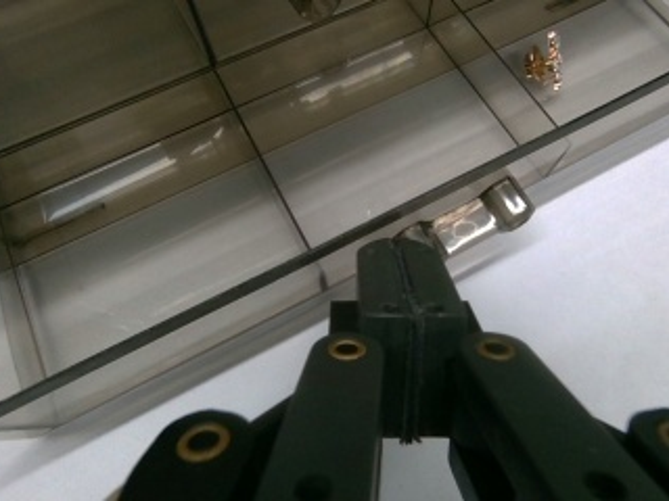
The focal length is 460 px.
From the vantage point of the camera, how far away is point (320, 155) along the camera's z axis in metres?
0.140

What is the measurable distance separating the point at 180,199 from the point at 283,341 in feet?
0.174

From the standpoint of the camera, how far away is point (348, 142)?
141 mm

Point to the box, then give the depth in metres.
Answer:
(164, 209), 0.135 metres

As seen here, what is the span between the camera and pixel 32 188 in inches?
5.37

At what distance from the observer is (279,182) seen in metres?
0.137

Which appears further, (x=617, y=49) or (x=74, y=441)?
(x=617, y=49)

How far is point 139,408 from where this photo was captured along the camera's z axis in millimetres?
116

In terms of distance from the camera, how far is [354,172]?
13.8 cm

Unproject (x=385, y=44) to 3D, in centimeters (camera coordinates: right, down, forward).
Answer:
(1.7, -7.0, 15.3)

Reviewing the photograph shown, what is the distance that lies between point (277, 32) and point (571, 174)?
0.095m

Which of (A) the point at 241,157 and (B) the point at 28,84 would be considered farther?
(A) the point at 241,157

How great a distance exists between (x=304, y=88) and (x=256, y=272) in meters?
0.063

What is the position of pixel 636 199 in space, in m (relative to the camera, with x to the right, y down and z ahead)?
(0.090, -0.015, 0.132)

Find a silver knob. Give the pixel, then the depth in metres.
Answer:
(483,213), 0.100 metres

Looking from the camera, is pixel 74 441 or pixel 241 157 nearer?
pixel 74 441

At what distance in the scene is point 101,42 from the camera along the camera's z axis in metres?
0.088

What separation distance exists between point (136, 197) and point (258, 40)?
61 millimetres

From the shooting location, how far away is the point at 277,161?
140mm
